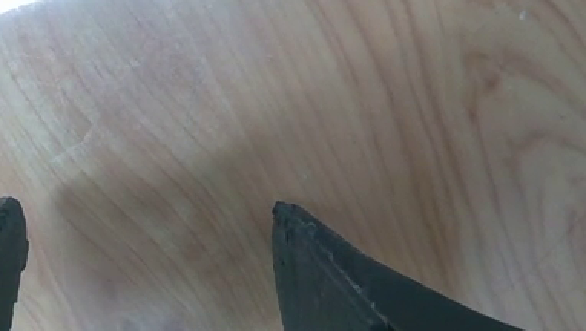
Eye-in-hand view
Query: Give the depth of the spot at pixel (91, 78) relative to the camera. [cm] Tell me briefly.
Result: Roughly 15.1 centimetres.
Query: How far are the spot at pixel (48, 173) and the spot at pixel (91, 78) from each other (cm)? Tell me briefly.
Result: Around 2.6 centimetres.
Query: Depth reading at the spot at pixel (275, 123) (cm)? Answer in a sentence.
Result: Its depth is about 15.1 centimetres.
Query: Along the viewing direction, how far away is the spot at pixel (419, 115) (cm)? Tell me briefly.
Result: Looks like 15.0 centimetres.
